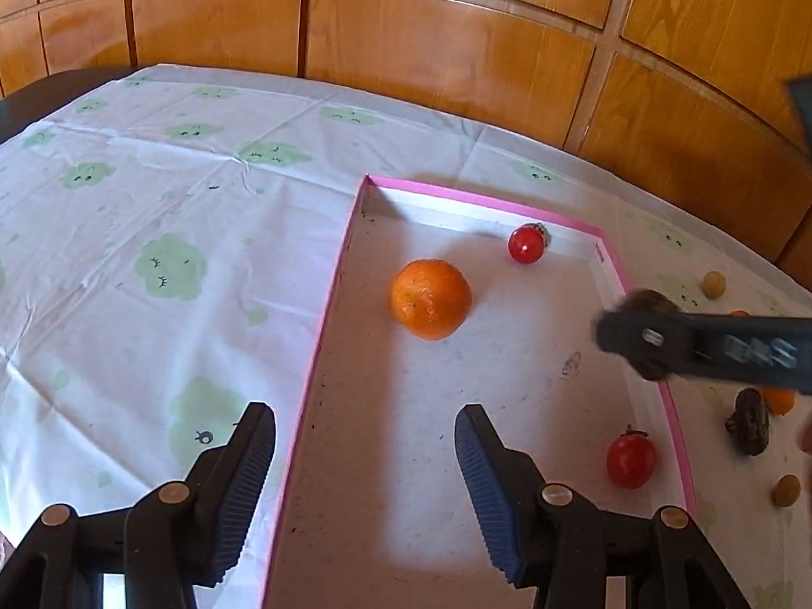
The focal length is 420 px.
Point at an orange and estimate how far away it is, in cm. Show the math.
Pixel: (428, 291)
Edges: (400, 270), (460, 324)
Size in the image = √((460 − 400)² + (324 − 270)²) = 81 px
True size ≈ 4.0 cm
Distance from the camera = focal length × true size / size in the image = 420 × 4.0 / 81 = 20.7 cm
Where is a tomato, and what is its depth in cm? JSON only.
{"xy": [633, 455], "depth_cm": 16.1}
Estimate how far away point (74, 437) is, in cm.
16.0
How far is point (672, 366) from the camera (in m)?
0.101
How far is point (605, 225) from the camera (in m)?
0.342
